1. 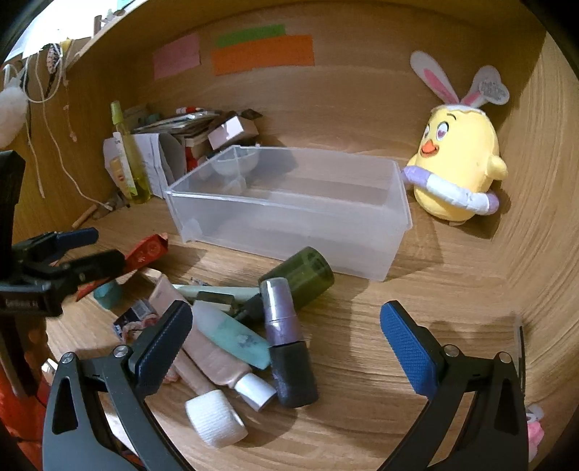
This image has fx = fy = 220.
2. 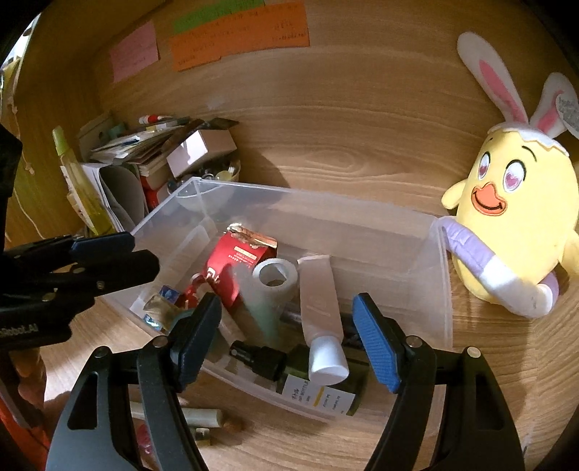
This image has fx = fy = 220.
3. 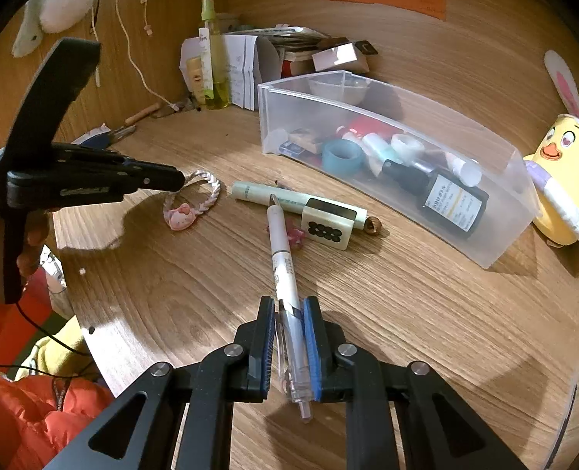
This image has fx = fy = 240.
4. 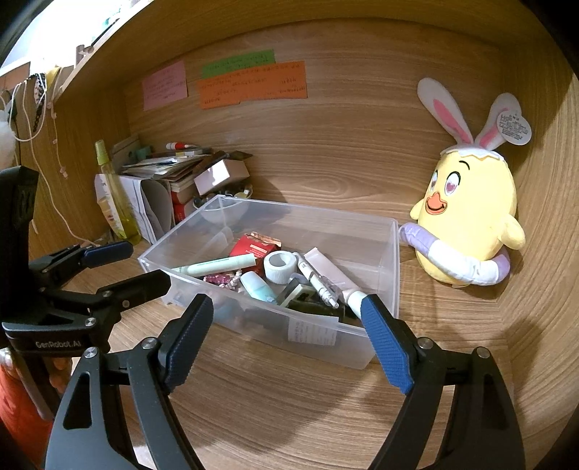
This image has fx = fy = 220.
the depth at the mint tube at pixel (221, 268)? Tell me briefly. About 0.256 meters.
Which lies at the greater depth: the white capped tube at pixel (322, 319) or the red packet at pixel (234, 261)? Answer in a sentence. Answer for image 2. It's the red packet.
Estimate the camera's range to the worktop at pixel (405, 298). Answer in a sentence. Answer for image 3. It's about 0.136 meters away.
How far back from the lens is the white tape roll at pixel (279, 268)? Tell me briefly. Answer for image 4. Around 0.259 meters.
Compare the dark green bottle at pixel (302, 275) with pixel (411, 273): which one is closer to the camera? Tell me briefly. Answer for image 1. Going with the dark green bottle at pixel (302, 275).
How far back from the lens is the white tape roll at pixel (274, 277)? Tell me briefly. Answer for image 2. Roughly 0.198 meters from the viewpoint.
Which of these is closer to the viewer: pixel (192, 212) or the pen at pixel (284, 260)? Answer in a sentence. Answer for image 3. It looks like the pen at pixel (284, 260) is nearer.
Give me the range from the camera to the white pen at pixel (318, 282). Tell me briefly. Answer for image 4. Around 0.217 meters.
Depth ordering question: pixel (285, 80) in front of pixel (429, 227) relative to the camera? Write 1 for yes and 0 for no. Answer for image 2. 0
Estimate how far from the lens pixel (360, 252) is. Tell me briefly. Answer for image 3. 0.161 meters, roughly.
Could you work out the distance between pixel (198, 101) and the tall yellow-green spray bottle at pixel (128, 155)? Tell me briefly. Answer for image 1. Around 0.194 meters.
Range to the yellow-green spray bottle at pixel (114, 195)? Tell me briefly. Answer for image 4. Maybe 0.315 meters.
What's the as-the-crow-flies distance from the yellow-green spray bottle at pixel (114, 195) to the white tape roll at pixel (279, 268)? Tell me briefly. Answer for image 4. About 0.330 meters.
